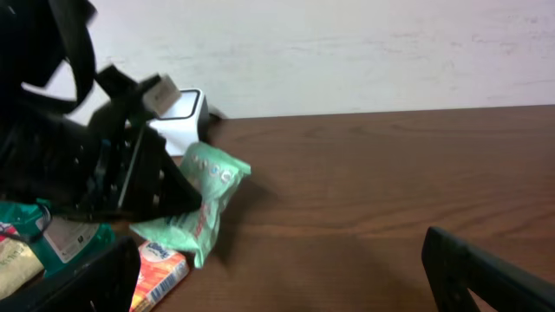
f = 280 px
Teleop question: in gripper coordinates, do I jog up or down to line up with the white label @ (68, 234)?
down

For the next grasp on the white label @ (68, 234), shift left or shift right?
left

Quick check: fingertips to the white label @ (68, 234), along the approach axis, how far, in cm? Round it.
roughly 14 centimeters

